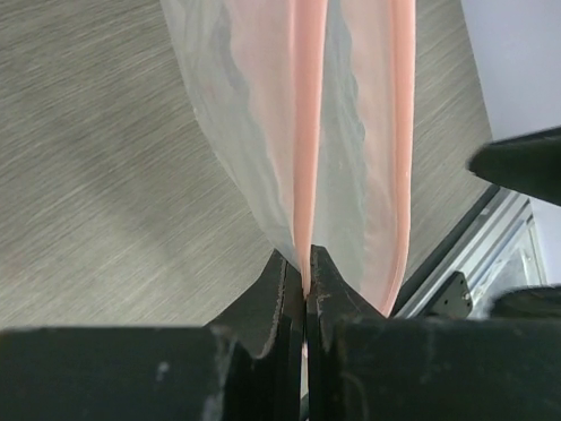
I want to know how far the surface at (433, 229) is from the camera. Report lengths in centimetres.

roughly 54 centimetres

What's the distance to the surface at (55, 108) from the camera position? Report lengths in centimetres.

roughly 29 centimetres

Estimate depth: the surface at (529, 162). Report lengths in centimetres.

roughly 15 centimetres

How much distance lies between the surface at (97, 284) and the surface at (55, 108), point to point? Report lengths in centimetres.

roughly 12 centimetres

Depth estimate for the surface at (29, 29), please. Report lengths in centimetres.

roughly 27 centimetres

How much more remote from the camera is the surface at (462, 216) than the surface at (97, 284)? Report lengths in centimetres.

roughly 26 centimetres

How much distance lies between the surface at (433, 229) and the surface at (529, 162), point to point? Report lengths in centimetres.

roughly 41 centimetres

